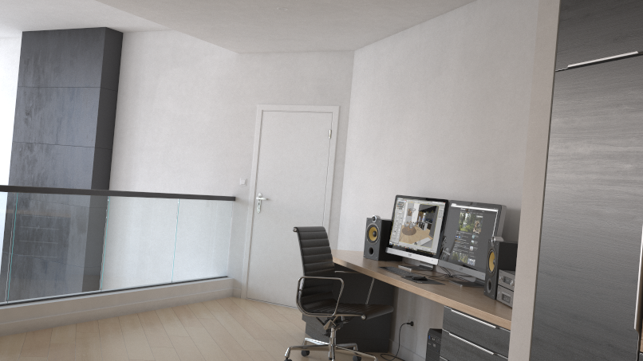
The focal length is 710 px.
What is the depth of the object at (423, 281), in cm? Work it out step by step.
Opposite edges: (402, 277), (444, 284)
Actual size ≈ 27.3 cm
Apparent size = √((444 − 402)² + (284 − 277)²) = 43 px
Depth = focal length × actual size ÷ apparent size = 710 × 27.3 ÷ 43 = 450.8 cm
